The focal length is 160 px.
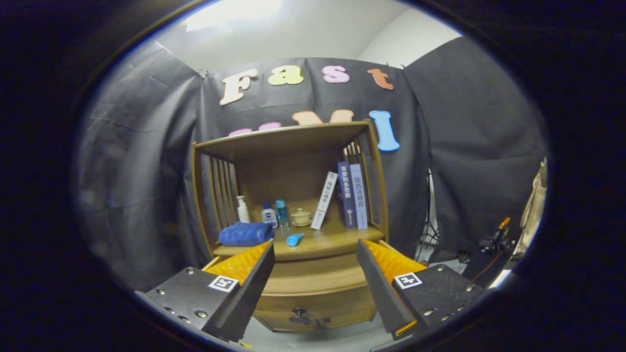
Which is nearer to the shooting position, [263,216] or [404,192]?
[263,216]

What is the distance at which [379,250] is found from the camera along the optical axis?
12.0 cm

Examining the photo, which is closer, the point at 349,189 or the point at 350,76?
the point at 349,189

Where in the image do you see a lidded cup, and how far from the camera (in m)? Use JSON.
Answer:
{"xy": [301, 217], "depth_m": 0.637}

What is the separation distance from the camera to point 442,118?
846 mm

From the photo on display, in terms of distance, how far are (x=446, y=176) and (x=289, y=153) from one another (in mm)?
1064

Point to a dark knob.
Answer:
[298,316]

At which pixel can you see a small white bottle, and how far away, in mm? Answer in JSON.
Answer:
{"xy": [268, 215], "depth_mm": 660}

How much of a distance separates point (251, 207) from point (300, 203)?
0.789 feet

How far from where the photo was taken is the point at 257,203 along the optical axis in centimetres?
72.7

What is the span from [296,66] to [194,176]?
1.281 meters

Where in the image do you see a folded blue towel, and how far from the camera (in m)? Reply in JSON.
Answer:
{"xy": [245, 234], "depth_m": 0.443}

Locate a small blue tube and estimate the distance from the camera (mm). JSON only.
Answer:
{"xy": [295, 238], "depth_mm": 446}

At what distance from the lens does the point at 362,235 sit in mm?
464

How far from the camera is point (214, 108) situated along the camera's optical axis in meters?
0.840

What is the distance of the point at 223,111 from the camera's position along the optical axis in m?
0.847

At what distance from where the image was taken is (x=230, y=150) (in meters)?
0.501

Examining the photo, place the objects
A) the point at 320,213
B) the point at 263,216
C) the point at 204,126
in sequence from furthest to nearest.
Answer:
1. the point at 204,126
2. the point at 263,216
3. the point at 320,213

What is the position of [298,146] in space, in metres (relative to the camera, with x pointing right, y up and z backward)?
(-0.074, 0.163, -0.615)

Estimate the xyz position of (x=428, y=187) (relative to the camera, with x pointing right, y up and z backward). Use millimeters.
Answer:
(808, -42, -955)

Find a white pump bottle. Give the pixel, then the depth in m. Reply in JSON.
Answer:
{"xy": [242, 209], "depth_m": 0.619}

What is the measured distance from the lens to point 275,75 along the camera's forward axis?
3.135 feet

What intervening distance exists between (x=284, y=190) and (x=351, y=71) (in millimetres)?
1281
